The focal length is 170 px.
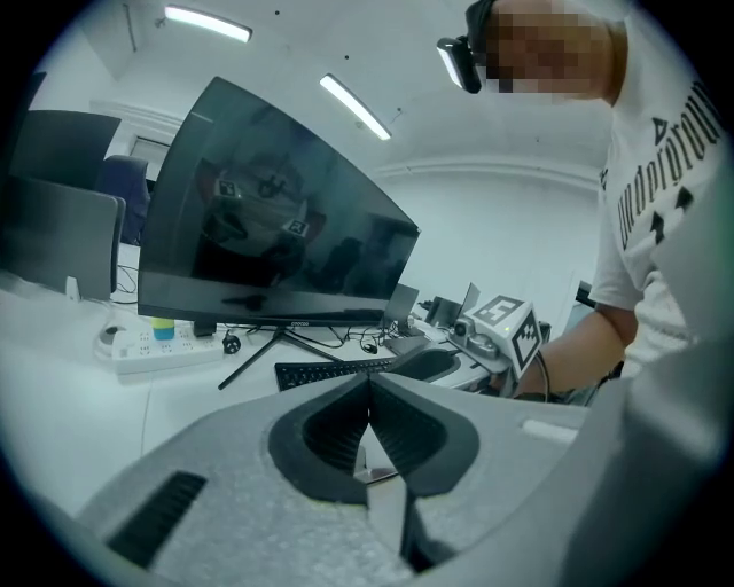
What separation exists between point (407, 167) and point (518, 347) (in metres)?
3.457

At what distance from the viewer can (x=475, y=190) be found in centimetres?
212.7

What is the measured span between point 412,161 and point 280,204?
3304 millimetres

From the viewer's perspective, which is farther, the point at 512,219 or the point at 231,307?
the point at 512,219

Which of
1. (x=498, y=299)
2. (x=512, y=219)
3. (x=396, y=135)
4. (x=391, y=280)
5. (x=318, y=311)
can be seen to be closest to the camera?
(x=498, y=299)

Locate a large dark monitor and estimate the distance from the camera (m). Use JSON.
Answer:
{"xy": [275, 218], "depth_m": 0.258}

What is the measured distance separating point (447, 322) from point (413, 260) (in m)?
1.426

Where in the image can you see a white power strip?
(159,343)

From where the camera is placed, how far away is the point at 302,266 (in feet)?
1.087

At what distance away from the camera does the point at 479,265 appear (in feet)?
6.684

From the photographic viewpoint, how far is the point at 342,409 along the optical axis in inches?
2.89

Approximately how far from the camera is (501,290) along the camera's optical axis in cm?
182.8

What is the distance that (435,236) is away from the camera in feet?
8.217

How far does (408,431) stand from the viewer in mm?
65

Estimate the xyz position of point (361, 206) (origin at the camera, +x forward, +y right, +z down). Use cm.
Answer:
(36.6, -1.1, -19.0)

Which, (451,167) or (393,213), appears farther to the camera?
(451,167)

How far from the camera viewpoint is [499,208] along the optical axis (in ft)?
6.234

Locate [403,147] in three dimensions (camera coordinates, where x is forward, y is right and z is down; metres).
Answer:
(2.692, 0.688, -2.737)

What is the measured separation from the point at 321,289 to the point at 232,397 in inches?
11.06
